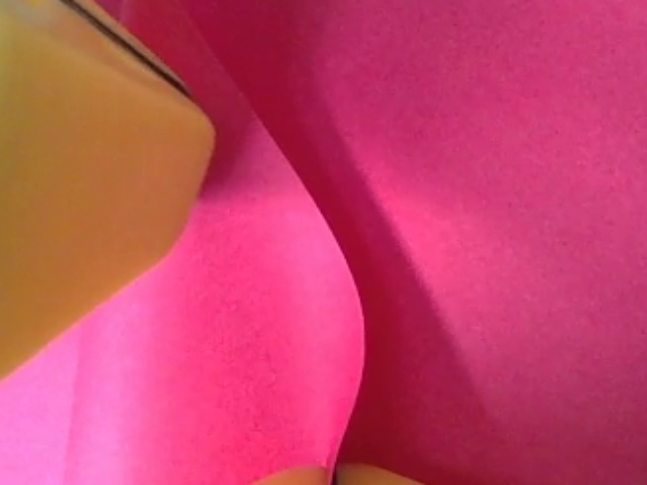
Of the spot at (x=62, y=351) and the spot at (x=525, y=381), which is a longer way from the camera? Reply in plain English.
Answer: I think the spot at (x=62, y=351).
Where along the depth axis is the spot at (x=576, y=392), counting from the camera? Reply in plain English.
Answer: It's roughly 8.2 cm from the lens.
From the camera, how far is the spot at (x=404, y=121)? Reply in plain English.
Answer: 8.7 cm.
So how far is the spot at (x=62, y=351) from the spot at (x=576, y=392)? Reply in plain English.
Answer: roughly 7.3 cm
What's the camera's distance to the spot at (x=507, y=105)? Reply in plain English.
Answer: Maybe 8.3 cm.
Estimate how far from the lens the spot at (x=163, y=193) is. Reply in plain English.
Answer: The depth is 7.3 cm.
